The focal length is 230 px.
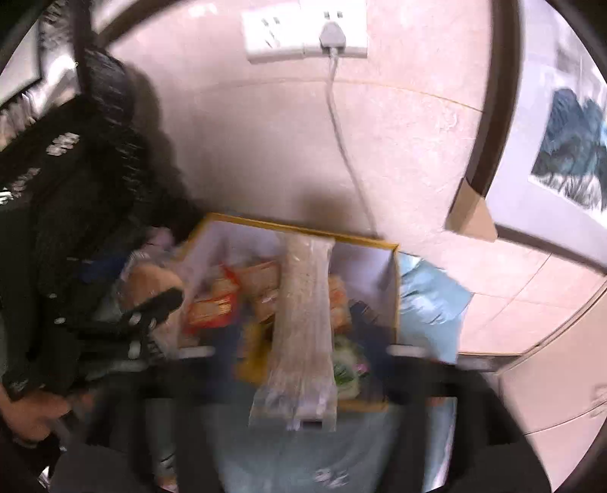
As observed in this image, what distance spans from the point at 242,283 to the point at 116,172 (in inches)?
15.38

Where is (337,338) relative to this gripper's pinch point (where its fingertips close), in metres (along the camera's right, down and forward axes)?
(0.051, 0.094, 0.187)

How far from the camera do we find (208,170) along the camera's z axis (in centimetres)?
43.2

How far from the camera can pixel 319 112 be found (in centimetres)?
29.4

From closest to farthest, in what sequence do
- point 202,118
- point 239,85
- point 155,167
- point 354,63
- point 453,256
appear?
point 354,63, point 239,85, point 202,118, point 453,256, point 155,167

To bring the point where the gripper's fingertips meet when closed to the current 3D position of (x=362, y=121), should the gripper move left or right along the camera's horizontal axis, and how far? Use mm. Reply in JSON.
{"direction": "right", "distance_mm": 85}

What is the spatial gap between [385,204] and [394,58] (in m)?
0.240

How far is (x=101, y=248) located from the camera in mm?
396

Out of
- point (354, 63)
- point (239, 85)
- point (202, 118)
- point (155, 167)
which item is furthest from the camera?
point (155, 167)

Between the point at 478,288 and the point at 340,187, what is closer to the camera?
the point at 340,187

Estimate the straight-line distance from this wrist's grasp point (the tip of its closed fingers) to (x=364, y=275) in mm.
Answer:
276

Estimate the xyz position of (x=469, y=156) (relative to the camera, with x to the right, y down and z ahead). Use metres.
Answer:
(0.247, -0.135, 0.259)

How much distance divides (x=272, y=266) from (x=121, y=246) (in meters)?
0.382

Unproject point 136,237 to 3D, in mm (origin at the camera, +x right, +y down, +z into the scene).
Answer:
(-408, -27, 473)

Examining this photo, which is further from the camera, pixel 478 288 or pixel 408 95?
pixel 478 288

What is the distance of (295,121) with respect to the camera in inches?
12.41

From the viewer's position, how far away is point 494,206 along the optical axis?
26.2cm

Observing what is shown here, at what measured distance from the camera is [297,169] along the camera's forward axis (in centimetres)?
37.7

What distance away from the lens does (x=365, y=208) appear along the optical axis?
0.395 m

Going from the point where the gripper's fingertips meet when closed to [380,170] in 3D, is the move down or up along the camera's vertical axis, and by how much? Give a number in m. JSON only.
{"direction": "up", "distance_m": 0.157}

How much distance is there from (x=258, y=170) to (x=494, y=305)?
2.217 ft

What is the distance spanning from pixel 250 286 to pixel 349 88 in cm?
34.3

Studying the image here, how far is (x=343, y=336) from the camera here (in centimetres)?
32.2

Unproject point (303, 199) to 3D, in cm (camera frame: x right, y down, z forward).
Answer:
(0.5, -8.8, 42.1)

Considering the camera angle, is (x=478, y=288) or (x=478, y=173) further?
(x=478, y=288)

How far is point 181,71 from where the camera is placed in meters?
0.277

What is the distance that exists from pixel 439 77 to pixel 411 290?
0.359 metres
